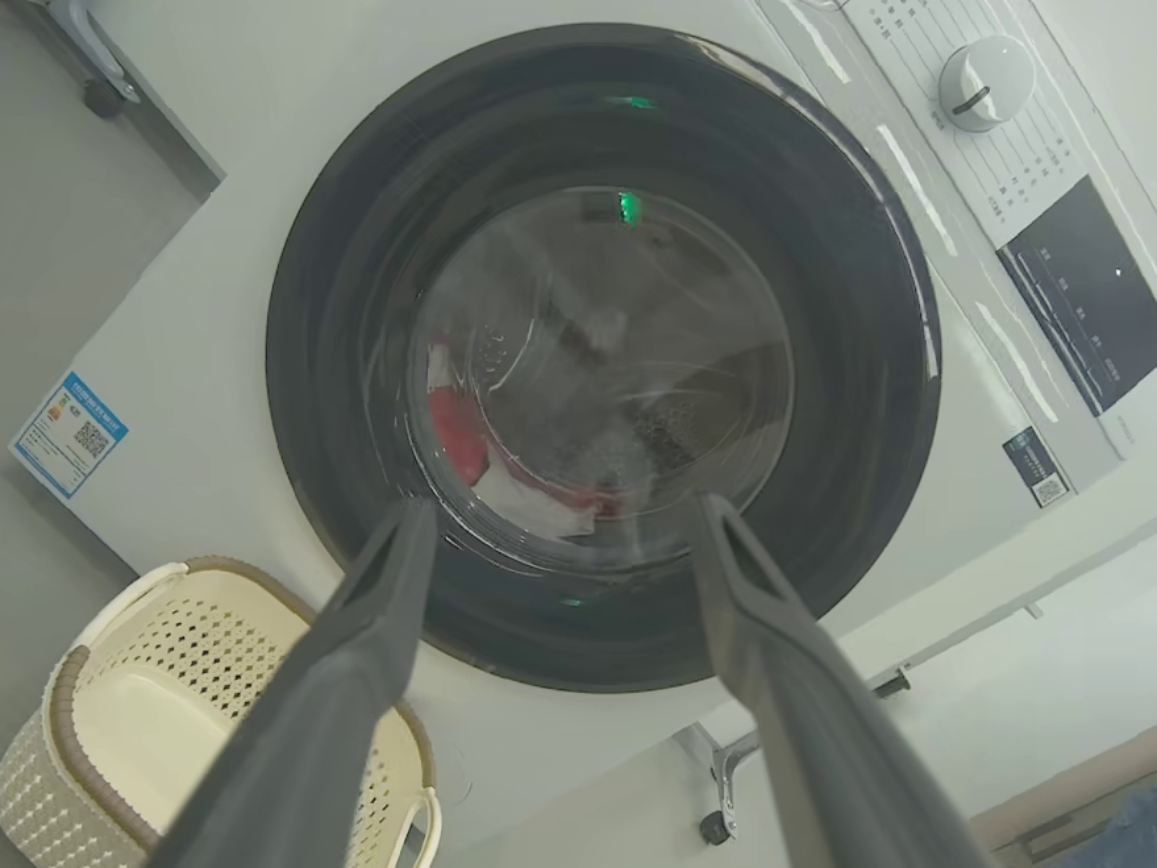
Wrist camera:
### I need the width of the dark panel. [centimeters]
6.7

